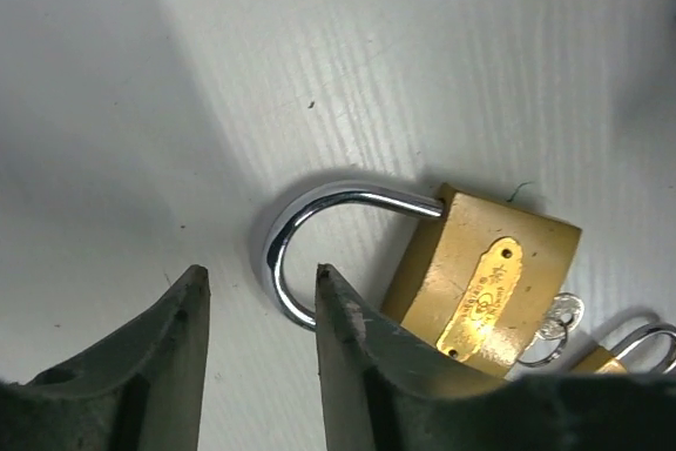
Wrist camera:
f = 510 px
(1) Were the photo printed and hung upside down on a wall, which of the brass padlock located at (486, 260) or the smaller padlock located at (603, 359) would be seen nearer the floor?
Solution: the brass padlock
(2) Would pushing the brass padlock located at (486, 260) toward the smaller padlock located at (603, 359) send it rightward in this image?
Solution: yes
